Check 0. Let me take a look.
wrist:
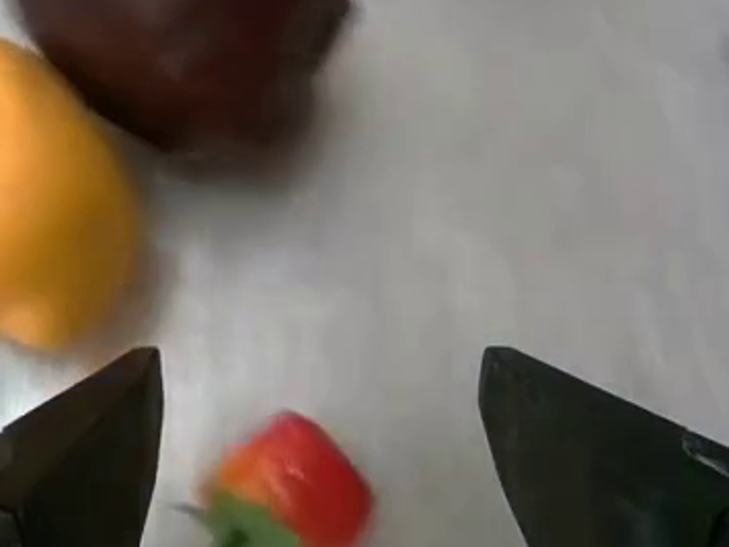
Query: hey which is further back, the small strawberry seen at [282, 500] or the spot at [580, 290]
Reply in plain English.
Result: It would be the spot at [580, 290].
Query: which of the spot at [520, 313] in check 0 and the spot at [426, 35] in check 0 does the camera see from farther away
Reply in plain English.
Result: Probably the spot at [426, 35] in check 0.
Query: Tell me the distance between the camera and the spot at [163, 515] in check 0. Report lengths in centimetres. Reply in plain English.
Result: Close to 13.7 cm.
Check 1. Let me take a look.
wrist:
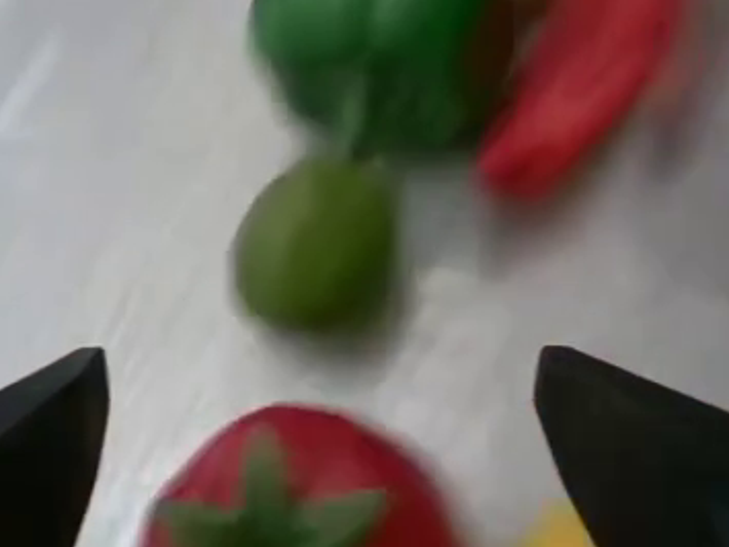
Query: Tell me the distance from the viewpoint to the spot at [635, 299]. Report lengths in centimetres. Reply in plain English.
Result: Roughly 19.2 cm from the viewpoint.
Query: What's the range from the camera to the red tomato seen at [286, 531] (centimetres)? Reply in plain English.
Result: 11.7 cm from the camera.
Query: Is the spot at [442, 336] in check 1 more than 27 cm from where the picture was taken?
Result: No
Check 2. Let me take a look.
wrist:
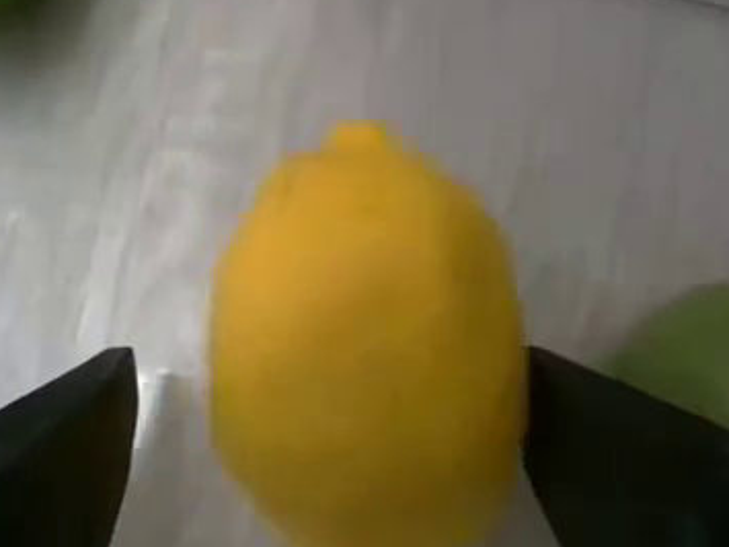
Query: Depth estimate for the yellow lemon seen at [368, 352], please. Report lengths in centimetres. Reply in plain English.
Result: It's 8.4 cm away.
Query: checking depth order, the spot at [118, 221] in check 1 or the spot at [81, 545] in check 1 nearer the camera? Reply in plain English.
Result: The spot at [81, 545] in check 1, I think.
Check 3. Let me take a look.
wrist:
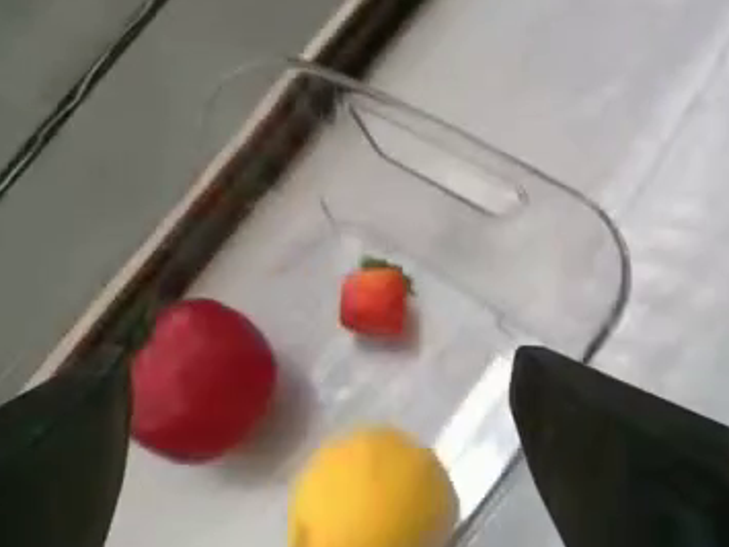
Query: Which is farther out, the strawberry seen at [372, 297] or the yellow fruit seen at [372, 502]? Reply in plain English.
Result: The strawberry is farther.
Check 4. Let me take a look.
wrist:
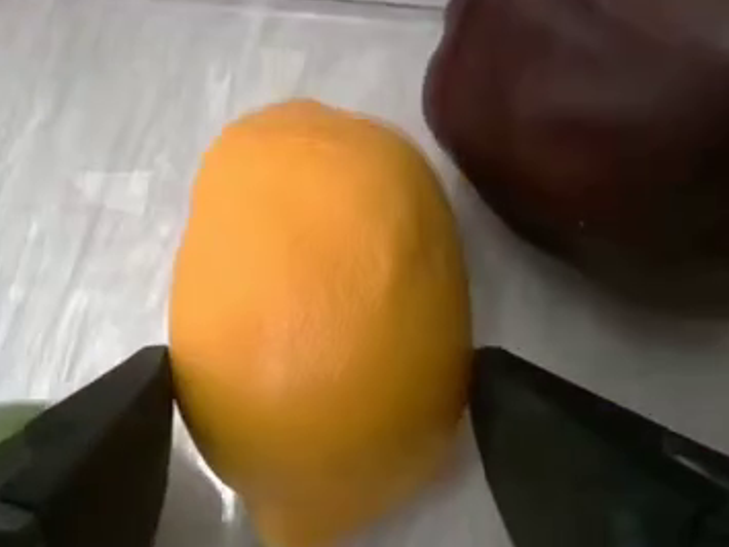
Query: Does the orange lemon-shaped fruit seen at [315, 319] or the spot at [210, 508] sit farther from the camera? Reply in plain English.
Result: The spot at [210, 508] is deeper.
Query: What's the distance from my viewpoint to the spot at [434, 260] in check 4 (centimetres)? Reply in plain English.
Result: Depth: 10.4 cm.
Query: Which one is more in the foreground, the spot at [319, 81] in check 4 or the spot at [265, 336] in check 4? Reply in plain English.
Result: Looks like the spot at [265, 336] in check 4.
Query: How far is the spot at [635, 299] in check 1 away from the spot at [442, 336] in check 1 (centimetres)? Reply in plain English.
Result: Around 5.2 cm, point to point.
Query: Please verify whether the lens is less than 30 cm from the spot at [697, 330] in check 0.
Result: Yes
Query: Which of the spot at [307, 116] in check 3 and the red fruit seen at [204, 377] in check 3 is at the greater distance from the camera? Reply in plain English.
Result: It's the spot at [307, 116] in check 3.
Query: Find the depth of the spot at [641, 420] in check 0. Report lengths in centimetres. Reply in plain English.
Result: The camera is 8.3 cm from the spot at [641, 420] in check 0.
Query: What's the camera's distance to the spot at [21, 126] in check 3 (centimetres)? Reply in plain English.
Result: 176.8 cm.
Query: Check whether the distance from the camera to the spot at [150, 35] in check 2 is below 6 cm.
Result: No
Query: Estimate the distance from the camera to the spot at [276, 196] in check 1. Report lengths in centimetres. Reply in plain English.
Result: The camera is 18.1 cm from the spot at [276, 196] in check 1.
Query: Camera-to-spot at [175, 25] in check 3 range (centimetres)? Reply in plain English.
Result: I'd estimate 178.6 cm.
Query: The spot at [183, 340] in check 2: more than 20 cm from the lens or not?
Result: No
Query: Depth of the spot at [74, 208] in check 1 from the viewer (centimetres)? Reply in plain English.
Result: Its depth is about 23.6 cm.
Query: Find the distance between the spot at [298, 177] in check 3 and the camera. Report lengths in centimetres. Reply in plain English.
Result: The depth is 36.9 cm.
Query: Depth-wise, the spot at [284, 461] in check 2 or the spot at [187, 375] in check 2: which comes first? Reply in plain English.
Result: The spot at [284, 461] in check 2 is nearer.
